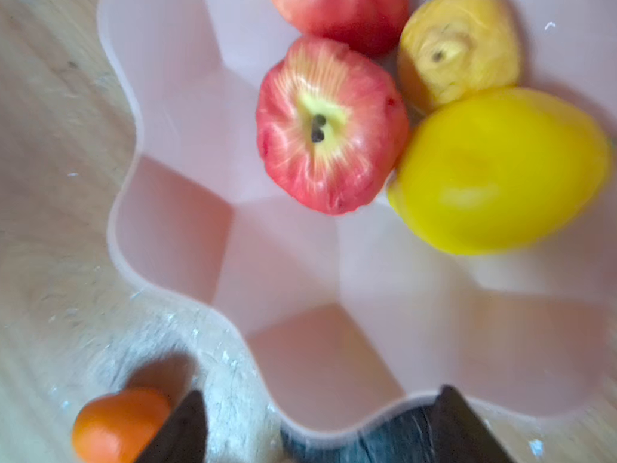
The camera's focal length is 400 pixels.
Moving straight along its axis, the tool tip reaches the level of the small wrinkled yellow fruit at x=460, y=57 after 10.9 cm.
The left/right gap between the gripper fingers and the pale pink fruit bowl at x=368, y=318 measures 2.0 cm to the right.
The straight-line distance between the gripper tips and the wrinkled red apple at x=329, y=112 is 9.7 cm.
For the TCP to aim directly at the small wrinkled yellow fruit at x=460, y=57, the required in-plane correction is 5.6 cm to the right and 5.7 cm up.
